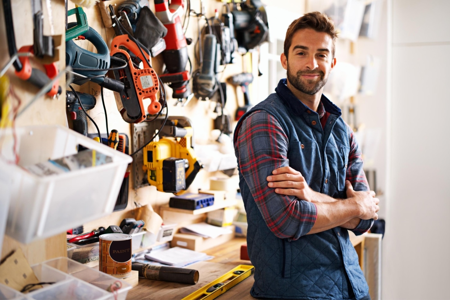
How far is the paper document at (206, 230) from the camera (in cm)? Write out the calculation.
Edges: (180, 227), (233, 233)
Actual size across the view ≈ 28.0 cm
Size in pixels = √((233 - 180)² + (233 - 227)²) = 53 px
Focal length ≈ 400 px
Depth = focal length · actual size / size in pixels = 400 · 28.0 / 53 = 211.3 cm
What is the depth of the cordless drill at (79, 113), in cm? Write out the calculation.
Edges: (80, 92), (81, 133)
Actual size across the view ≈ 14.6 cm
Size in pixels = √((81 - 80)² + (133 - 92)²) = 41 px
Depth = focal length · actual size / size in pixels = 400 · 14.6 / 41 = 142.4 cm
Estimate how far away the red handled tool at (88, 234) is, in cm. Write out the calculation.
Edges: (69, 242), (105, 229)
Actual size across the view ≈ 14.8 cm
Size in pixels = √((105 - 69)² + (242 - 229)²) = 38 px
Depth = focal length · actual size / size in pixels = 400 · 14.8 / 38 = 155.8 cm
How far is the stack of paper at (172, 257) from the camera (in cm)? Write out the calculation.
Edges: (144, 254), (207, 257)
Actual size across the view ≈ 29.6 cm
Size in pixels = √((207 - 144)² + (257 - 254)²) = 63 px
Depth = focal length · actual size / size in pixels = 400 · 29.6 / 63 = 187.9 cm
